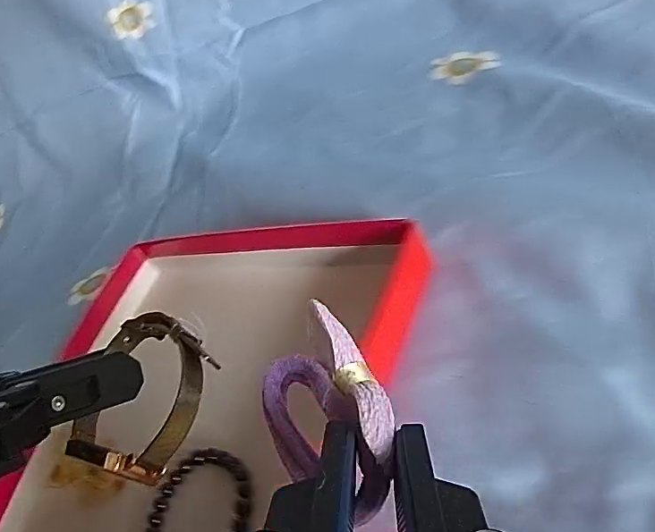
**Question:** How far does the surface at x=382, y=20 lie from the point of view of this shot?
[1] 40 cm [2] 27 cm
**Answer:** 1

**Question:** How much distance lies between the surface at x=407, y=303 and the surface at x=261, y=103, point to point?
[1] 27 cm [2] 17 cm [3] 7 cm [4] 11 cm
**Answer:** 1

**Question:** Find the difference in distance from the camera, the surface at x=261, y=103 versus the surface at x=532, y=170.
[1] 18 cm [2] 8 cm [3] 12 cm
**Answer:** 1

